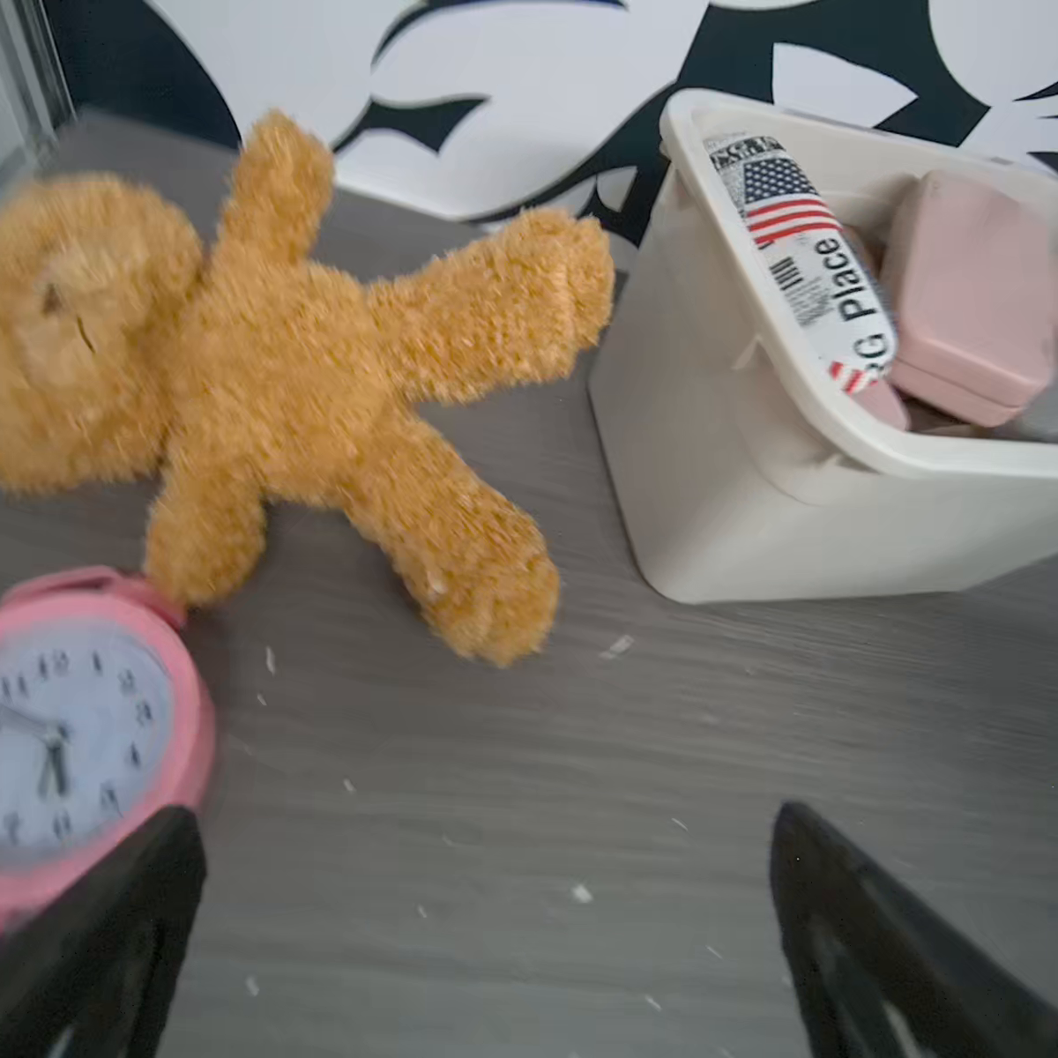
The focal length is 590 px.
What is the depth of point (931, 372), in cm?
26.4
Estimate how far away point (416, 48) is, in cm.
43.3
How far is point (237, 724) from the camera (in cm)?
26.8
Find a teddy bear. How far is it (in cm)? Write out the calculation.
Location: (134, 354)
Edge pixels: (220, 598), (310, 135)
Size in the image = sqrt((310 - 220)^2 + (598 - 135)^2) = 472 px
True size ≈ 20.4 cm
Depth = focal length * true size / size in the image = 590 * 20.4 / 472 = 25.5 cm
